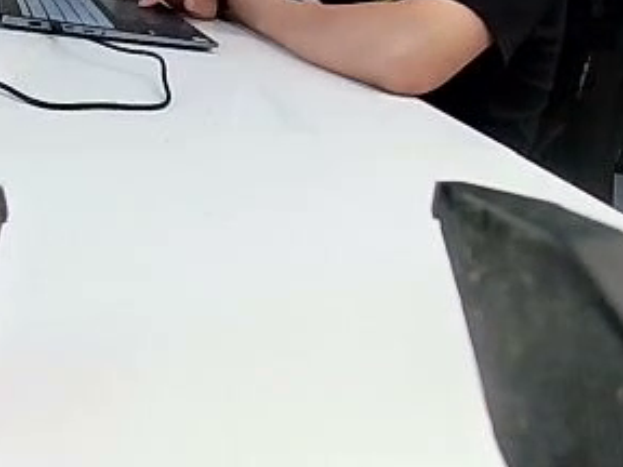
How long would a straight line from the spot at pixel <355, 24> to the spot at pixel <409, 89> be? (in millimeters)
95 millimetres
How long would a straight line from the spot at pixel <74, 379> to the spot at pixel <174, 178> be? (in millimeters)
183 millimetres
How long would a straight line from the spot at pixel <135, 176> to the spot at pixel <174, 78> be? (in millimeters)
234 millimetres
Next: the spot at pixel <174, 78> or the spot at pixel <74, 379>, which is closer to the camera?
the spot at pixel <74, 379>
